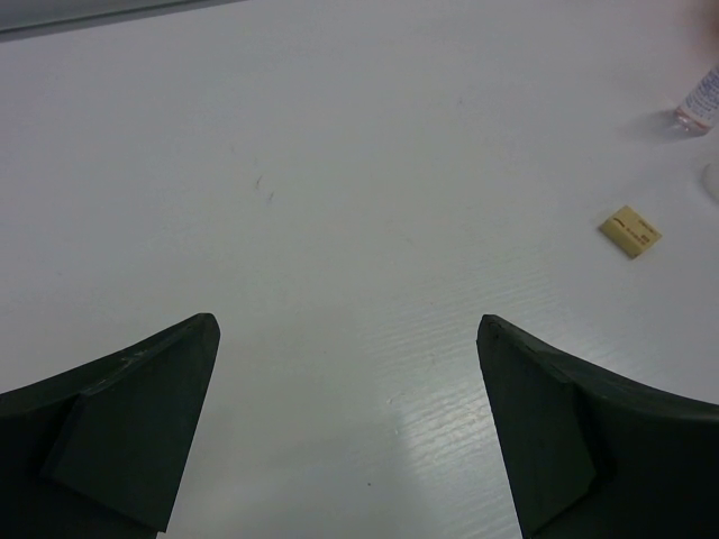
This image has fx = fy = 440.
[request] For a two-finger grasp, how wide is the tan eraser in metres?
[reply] 0.031 m wide.
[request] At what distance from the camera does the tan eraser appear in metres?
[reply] It's about 0.298 m away.
